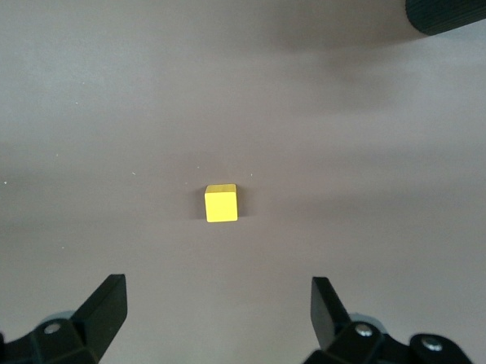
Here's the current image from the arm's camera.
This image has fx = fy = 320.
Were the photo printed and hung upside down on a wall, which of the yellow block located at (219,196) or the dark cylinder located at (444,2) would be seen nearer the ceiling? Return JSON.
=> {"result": "the yellow block"}
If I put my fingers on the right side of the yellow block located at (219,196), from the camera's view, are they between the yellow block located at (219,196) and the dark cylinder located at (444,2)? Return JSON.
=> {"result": "yes"}
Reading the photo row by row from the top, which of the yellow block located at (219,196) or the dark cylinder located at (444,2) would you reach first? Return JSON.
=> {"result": "the dark cylinder"}
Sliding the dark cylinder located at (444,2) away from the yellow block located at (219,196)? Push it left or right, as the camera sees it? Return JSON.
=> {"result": "right"}
